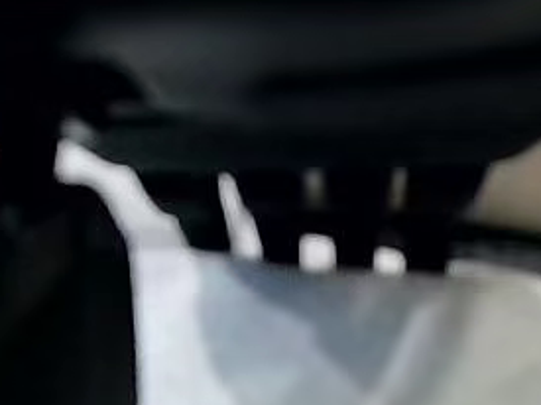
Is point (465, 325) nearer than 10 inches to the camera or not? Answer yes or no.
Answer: Yes.
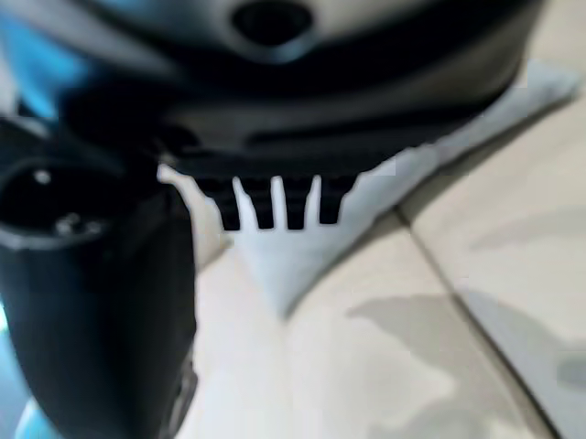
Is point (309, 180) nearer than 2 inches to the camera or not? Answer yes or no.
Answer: No.
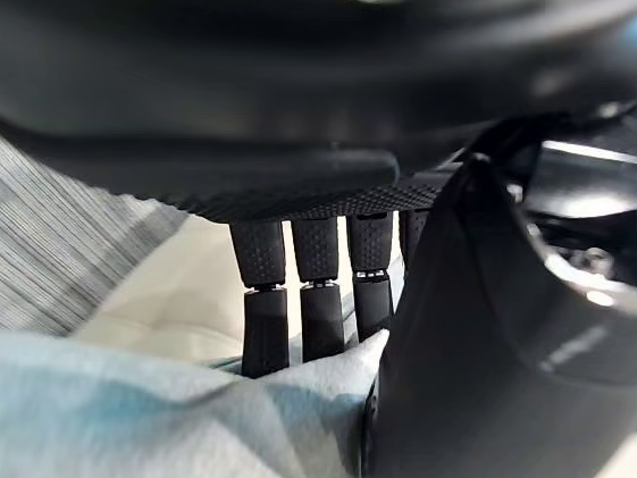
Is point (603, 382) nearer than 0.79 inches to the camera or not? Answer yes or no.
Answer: No.
